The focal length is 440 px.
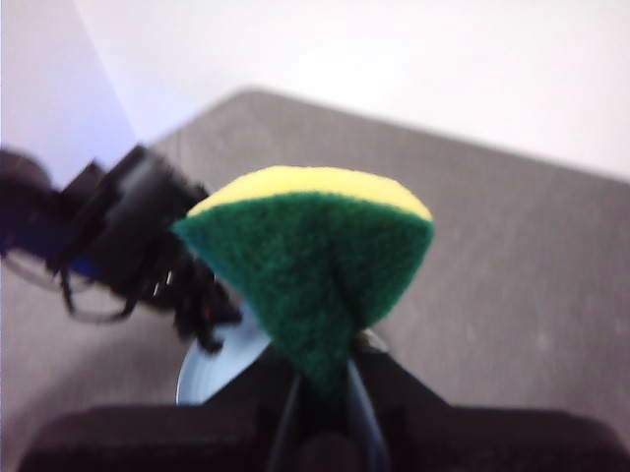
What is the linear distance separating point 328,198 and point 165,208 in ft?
1.045

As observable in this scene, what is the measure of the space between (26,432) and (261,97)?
748 millimetres

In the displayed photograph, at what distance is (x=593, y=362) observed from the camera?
18.33 inches

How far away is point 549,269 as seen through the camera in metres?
0.556

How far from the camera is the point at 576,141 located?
2.210ft

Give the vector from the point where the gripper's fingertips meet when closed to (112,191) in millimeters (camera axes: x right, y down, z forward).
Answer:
(-170, -61, 226)

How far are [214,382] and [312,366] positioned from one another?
0.437 meters

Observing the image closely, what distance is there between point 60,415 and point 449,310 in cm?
46.0

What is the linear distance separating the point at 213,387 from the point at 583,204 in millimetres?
551

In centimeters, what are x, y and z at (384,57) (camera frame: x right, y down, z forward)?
(10.8, -31.0, 77.9)

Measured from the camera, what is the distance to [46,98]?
1133 mm

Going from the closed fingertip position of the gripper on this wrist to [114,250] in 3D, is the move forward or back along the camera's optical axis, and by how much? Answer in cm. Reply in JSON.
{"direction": "forward", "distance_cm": 24.0}

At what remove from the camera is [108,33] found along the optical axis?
47.34 inches

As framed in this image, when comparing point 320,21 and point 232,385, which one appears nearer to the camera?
point 232,385

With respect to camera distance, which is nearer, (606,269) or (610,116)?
(606,269)

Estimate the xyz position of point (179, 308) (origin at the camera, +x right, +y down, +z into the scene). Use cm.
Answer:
(-14.2, 7.3, 44.0)

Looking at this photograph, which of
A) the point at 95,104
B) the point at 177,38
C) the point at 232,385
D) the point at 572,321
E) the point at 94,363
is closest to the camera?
the point at 232,385

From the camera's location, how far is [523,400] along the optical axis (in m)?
0.447

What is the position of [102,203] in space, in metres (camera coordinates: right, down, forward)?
(-0.177, -0.026, 0.359)

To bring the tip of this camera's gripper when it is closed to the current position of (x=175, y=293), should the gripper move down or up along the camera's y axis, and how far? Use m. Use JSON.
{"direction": "down", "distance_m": 0.031}

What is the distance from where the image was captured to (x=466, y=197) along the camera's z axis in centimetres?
67.0

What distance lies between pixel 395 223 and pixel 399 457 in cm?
4.5

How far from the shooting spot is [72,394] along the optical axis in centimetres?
51.3

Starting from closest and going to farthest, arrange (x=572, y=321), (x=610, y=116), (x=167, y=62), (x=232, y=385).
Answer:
1. (x=232, y=385)
2. (x=572, y=321)
3. (x=610, y=116)
4. (x=167, y=62)

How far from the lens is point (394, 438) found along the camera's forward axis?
0.062 m

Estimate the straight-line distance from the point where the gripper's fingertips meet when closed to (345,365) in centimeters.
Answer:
3.8
